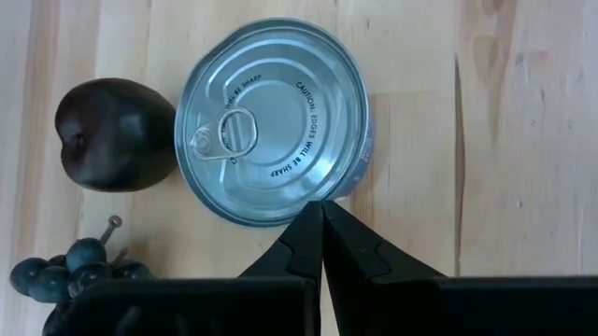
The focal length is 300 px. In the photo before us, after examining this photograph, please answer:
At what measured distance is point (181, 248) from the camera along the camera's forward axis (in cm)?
16.9

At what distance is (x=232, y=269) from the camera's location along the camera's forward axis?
0.157 m

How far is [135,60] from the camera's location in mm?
194

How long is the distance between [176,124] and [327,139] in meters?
0.069

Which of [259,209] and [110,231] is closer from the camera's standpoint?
[259,209]

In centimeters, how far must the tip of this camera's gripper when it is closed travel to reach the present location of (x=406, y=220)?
4.2

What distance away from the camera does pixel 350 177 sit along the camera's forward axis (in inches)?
4.68

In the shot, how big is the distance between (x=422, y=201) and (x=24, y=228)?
26.7 centimetres

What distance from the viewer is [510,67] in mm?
122

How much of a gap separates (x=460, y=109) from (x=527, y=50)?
33 mm

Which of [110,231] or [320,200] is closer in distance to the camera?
[320,200]

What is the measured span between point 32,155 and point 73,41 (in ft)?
0.292

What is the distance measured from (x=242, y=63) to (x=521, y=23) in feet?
0.378

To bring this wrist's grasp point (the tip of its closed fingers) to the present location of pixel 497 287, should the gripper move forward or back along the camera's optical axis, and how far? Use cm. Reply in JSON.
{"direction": "back", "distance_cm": 7.5}

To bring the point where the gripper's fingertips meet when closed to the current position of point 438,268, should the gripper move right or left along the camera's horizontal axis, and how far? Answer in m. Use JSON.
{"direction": "right", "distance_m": 0.048}

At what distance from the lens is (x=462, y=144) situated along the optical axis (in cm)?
12.6

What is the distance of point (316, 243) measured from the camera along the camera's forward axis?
0.074m

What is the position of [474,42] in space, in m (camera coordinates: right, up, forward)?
(0.075, 0.052, 0.128)

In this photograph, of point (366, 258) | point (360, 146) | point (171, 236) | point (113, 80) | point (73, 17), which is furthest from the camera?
point (73, 17)

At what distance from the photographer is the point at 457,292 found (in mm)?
34

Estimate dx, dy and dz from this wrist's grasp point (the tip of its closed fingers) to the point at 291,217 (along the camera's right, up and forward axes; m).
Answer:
(-0.013, -0.002, 0.008)

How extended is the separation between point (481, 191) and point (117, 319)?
0.129 metres

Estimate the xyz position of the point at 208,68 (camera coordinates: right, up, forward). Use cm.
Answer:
(-3.8, 4.2, 13.1)

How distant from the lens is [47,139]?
218 millimetres

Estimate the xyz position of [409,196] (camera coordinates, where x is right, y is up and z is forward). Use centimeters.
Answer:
(4.8, -1.3, 13.1)

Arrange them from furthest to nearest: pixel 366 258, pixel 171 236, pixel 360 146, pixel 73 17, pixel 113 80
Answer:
pixel 73 17, pixel 171 236, pixel 113 80, pixel 360 146, pixel 366 258

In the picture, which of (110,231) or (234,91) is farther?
(110,231)
